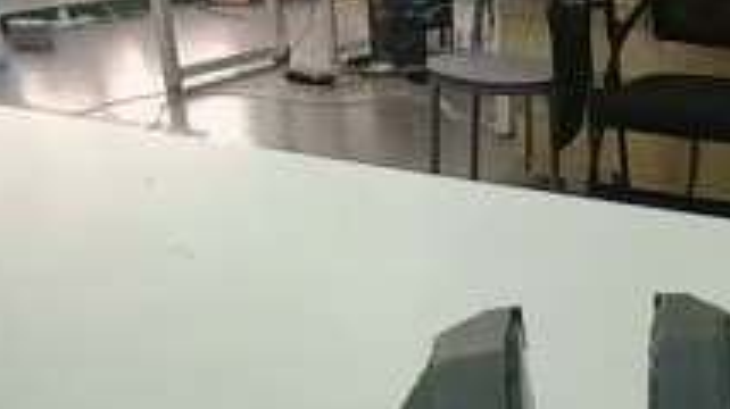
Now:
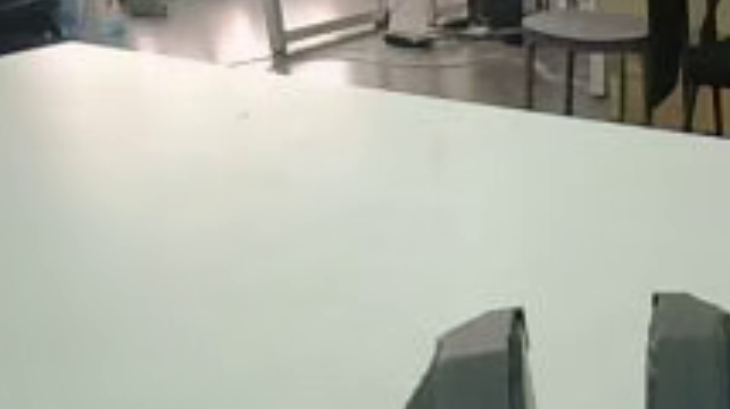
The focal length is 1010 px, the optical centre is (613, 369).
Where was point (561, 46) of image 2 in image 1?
[466, 87]
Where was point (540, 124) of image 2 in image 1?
[451, 186]
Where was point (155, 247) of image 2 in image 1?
[63, 324]
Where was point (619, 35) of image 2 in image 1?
[524, 78]
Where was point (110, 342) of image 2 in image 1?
out of view
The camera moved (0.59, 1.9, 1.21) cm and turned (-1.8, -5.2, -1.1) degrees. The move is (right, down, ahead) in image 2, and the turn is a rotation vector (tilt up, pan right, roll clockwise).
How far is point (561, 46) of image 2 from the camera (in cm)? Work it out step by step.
In image 1: (466, 87)
Lens distortion: small
Corrected for the turn = (466, 87) rotated by (1.8, 5.2, 1.1) degrees = (563, 53)
Disparity in y = 53 - 46 = 7 px, too small to triangulate
Estimated depth ≈ 245.8 cm
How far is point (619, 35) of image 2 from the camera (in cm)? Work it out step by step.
In image 1: (524, 78)
Lens distortion: small
Corrected for the turn = (524, 78) rotated by (1.8, 5.2, 1.1) degrees = (621, 44)
Disparity in y = 44 - 35 = 9 px, too small to triangulate
Estimated depth ≈ 244.4 cm
